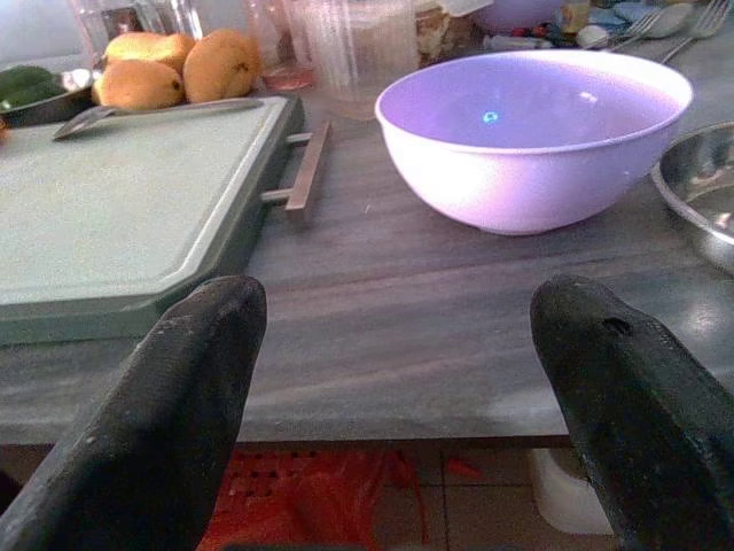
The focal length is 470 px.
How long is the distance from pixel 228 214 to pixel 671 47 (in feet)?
1.444

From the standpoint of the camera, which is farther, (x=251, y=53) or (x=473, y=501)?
(x=473, y=501)

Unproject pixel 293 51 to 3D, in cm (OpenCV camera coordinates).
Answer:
(-8.2, -23.9, 48.0)

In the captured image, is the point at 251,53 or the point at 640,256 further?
the point at 251,53

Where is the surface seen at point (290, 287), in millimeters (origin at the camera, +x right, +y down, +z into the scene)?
(-38, 4, 220)

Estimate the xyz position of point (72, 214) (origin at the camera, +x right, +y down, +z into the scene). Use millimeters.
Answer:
(-177, -38, 270)

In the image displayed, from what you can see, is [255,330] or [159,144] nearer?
[255,330]

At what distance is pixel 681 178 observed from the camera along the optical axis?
21.9 centimetres

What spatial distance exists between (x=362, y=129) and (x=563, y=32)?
27.5cm

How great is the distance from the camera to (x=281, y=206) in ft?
0.925

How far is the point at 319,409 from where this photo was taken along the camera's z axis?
0.544 feet

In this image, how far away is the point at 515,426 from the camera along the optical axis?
0.510ft

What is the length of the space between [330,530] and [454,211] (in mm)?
352

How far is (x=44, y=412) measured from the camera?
0.180 metres

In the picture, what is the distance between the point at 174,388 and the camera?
6.1 cm

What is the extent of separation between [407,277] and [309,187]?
0.295 feet

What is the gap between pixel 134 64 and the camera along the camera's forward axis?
0.431 meters

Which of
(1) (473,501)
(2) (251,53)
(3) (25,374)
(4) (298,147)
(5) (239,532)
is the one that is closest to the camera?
(3) (25,374)

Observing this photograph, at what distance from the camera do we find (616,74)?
0.771 feet

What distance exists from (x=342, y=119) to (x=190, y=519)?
0.362 meters

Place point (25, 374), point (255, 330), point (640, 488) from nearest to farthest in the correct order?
point (640, 488) < point (255, 330) < point (25, 374)

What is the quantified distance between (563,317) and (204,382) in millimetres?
63

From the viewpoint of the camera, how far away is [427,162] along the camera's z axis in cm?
18.8
